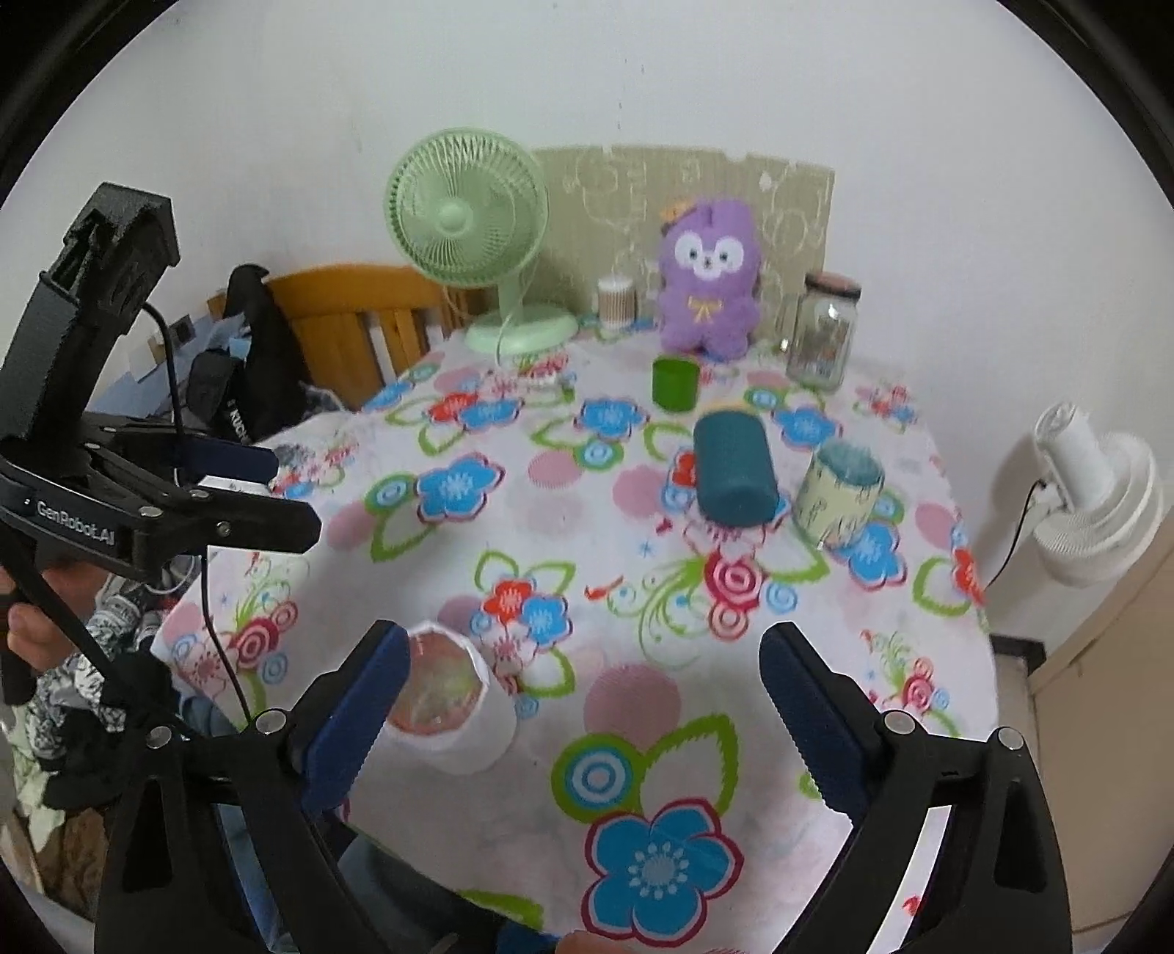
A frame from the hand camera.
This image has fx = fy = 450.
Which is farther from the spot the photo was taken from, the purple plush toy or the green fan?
the purple plush toy
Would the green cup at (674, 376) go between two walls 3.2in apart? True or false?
true
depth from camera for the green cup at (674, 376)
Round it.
approximately 18in
